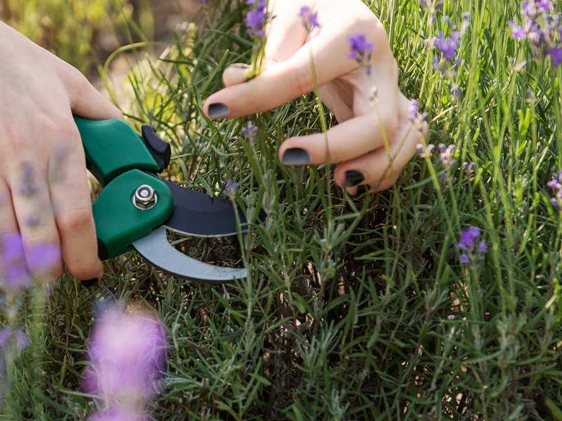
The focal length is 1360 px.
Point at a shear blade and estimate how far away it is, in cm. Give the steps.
Location: (182, 262)
Edges: (134, 242), (241, 278)
Size in pixels = sqrt((241 - 134)**2 + (278 - 242)**2) = 113 px
Real size ~ 5.8 cm
Depth = focal length * real size / size in pixels = 1360 * 5.8 / 113 = 69.8 cm
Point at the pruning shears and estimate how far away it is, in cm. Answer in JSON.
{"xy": [124, 207], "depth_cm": 70.3}
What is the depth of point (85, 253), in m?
0.688
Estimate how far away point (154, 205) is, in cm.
69.9
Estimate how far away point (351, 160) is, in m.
0.692
